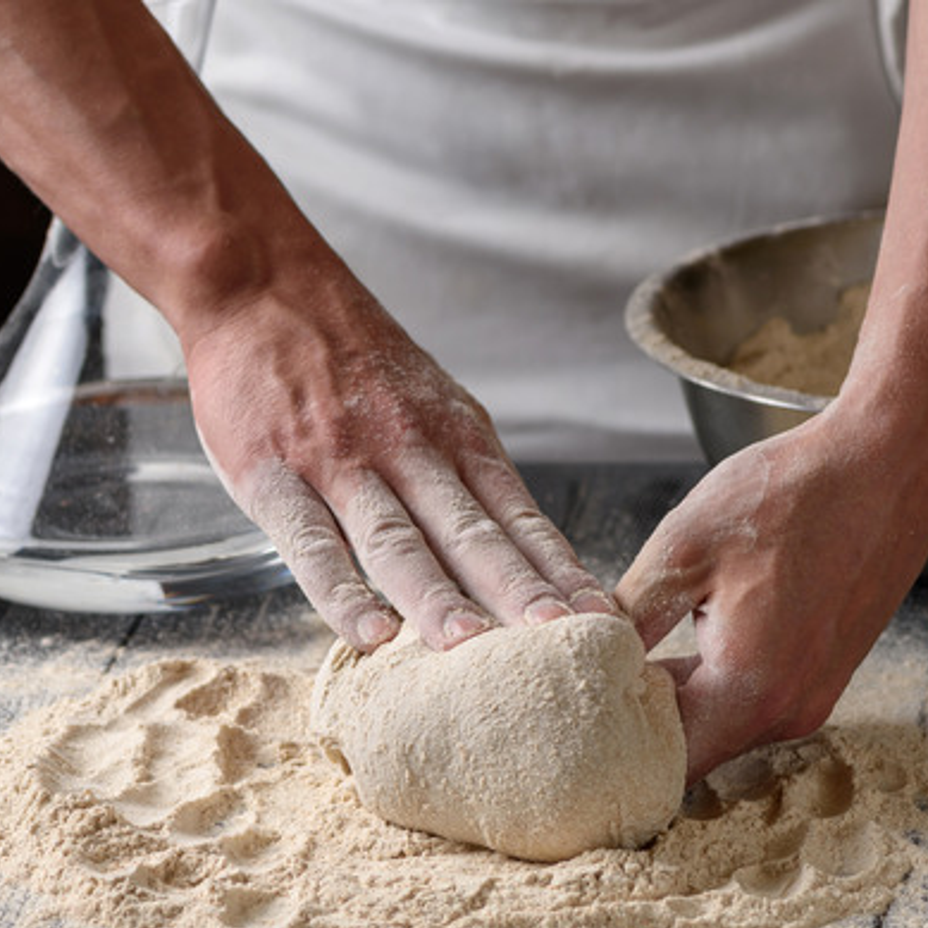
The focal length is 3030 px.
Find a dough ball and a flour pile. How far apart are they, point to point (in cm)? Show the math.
Dough ball: at (511, 738), depth ≈ 124.3 cm
Flour pile: at (325, 869), depth ≈ 126.6 cm
Difference across the image ≈ 9.6 cm
Depth difference = 126.6 − 124.3 = 2.3 cm
Total distance = √(difference across the image² + depth difference²) = √(9.6² + 2.3²) = 9.9 cm
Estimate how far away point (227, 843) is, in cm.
128.4
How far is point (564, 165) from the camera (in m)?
1.69
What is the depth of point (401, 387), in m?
1.37
